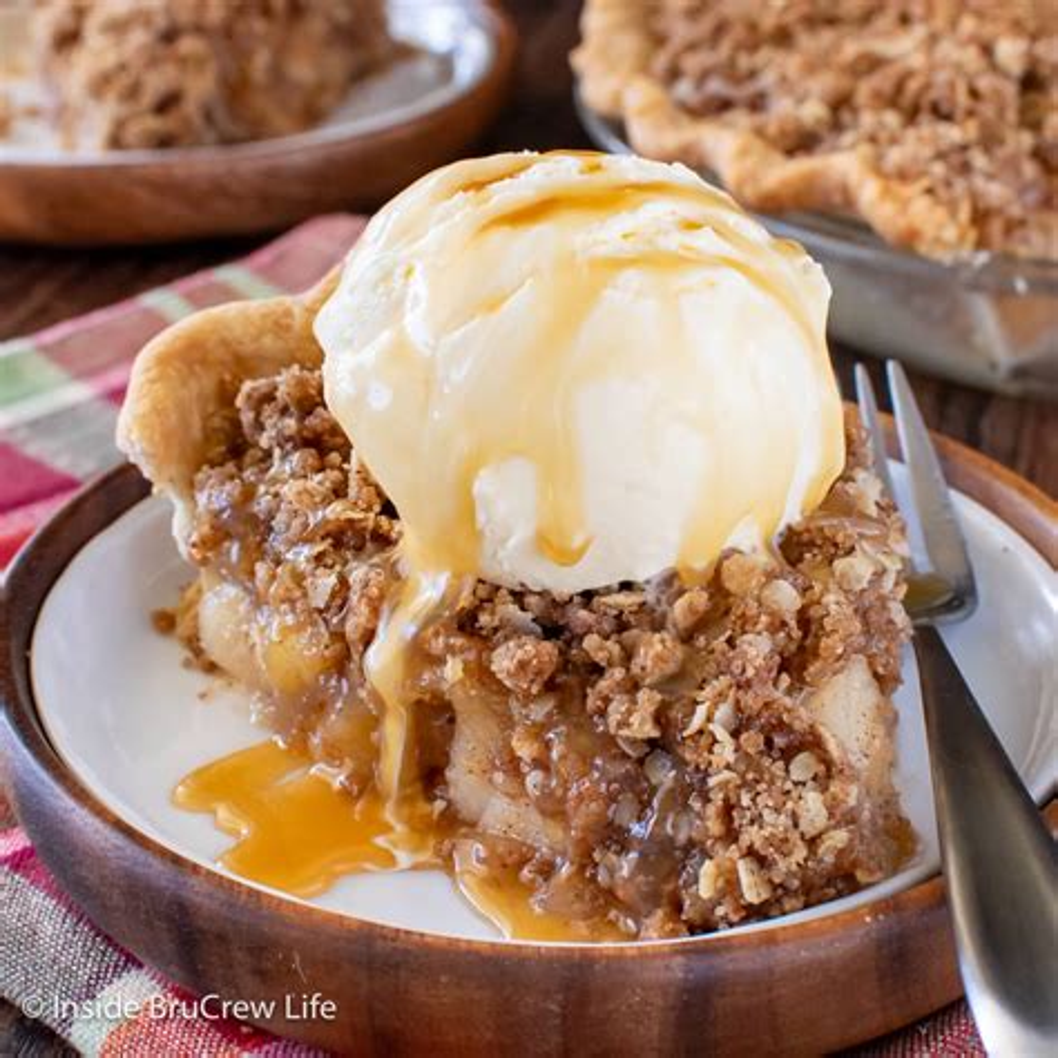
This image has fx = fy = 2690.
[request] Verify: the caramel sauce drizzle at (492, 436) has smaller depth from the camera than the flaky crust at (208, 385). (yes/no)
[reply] Yes.
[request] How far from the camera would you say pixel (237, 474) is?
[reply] ~14.9 in.
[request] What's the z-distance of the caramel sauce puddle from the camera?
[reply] ~13.7 in.
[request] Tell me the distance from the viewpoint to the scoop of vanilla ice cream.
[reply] ~12.9 in.
